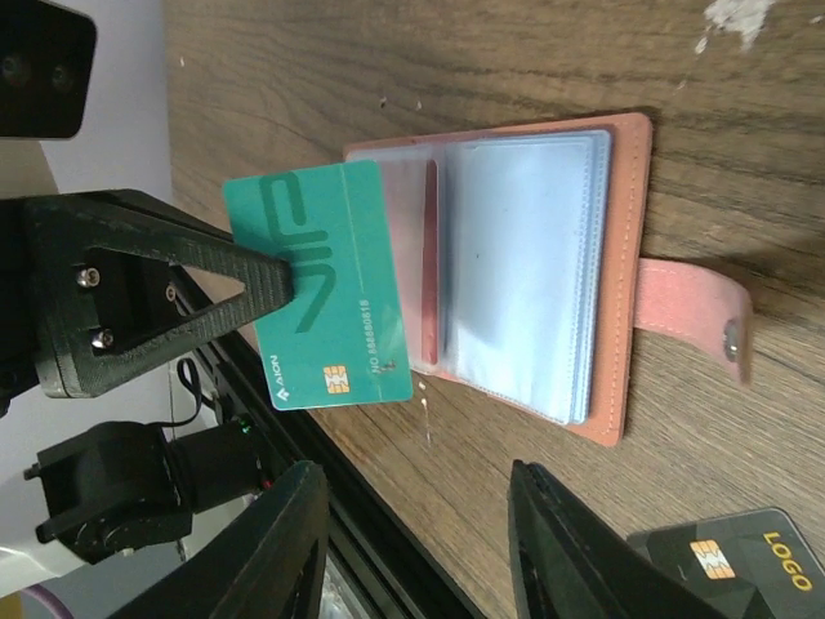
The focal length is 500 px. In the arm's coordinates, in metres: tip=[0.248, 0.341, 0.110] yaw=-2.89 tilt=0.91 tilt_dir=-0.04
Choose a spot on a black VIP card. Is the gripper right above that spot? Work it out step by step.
Black VIP card: pixel (749, 564)
Spot straight below the gripper: (660, 380)
Gap right in the image ~ 0.029 m
Gap up in the image ~ -0.048 m
Image right, in the arm's axes = (cos(yaw), sin(yaw)) = (cos(-2.89), sin(-2.89)) = (-0.969, -0.249)
Image up, in the arm's axes = (-sin(yaw), cos(yaw)) = (0.249, -0.969)
Move = gap right * image right + gap up * image up = 0.029 * (-0.969, -0.249) + (-0.048) * (0.249, -0.969) = (-0.040, 0.039) m
Target = tip + move = (0.248, 0.341) + (-0.040, 0.039) = (0.208, 0.380) m
Length of the move = sqrt((-0.040)**2 + 0.039**2) = 0.056 m
Lined up (within 0.02 m)? 0.056 >= 0.02, so no
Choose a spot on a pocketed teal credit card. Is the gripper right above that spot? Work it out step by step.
Pocketed teal credit card: pixel (333, 347)
Spot straight below the gripper: (660, 380)
Gap right in the image ~ -0.085 m
Gap up in the image ~ 0.003 m
Image right, in the arm's axes = (cos(yaw), sin(yaw)) = (cos(-2.89), sin(-2.89)) = (-0.969, -0.249)
Image up, in the arm's axes = (-sin(yaw), cos(yaw)) = (0.249, -0.969)
Move = gap right * image right + gap up * image up = -0.085 * (-0.969, -0.249) + 0.003 * (0.249, -0.969) = (0.083, 0.018) m
Target = tip + move = (0.248, 0.341) + (0.083, 0.018) = (0.331, 0.359) m
Length of the move = sqrt(0.083**2 + 0.018**2) = 0.085 m
Lined up (within 0.02 m)? 0.085 >= 0.02, so no
